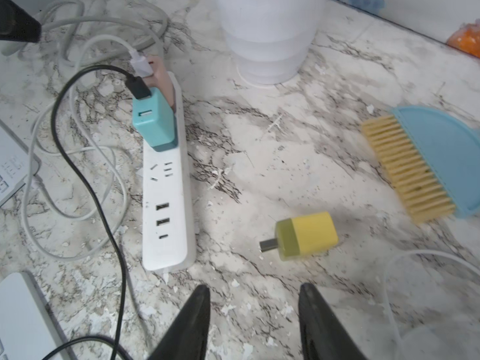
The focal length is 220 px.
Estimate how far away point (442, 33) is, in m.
0.313
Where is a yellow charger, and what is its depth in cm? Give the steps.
Pixel: (306, 234)
Edge pixels: (260, 245), (335, 229)
Size in the image = √((335 − 260)² + (245 − 229)²) = 77 px
Real size ≈ 6.3 cm
Distance = focal length × real size / size in the image = 220 × 6.3 / 77 = 18.0 cm
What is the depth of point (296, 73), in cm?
29.4
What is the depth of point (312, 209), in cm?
21.9
